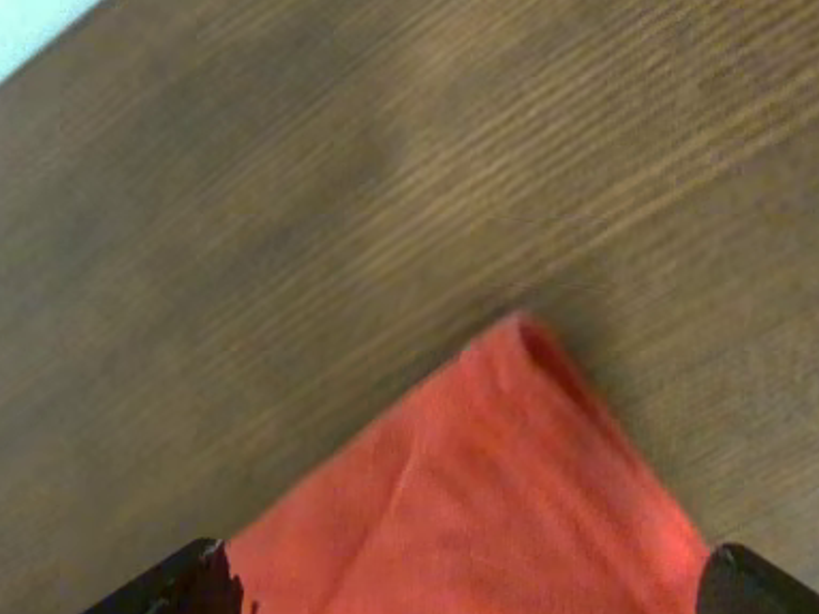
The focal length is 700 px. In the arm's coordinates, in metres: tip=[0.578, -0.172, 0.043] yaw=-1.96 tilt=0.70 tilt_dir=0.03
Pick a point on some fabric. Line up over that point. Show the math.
Fabric: at (473, 563)
Spot straight below the gripper: (539, 544)
Gap right in the image ≈ -0.013 m
Gap up in the image ≈ -0.004 m
Image right, in the arm's axes = (cos(yaw), sin(yaw)) = (cos(-1.96), sin(-1.96)) = (-0.379, -0.925)
Image up, in the arm's axes = (-sin(yaw), cos(yaw)) = (0.925, -0.379)
Move = gap right × image right + gap up × image up = -0.013 × (-0.379, -0.925) + (-0.004) × (0.925, -0.379) = (0.001, 0.014) m
Goal = tip + move = (0.578, -0.172) + (0.001, 0.014) = (0.579, -0.158) m
Distance to move = √(0.001² + 0.014²) = 0.014 m
Lined up before the move (within 0.02 m)? 0.014 < 0.02, so yes
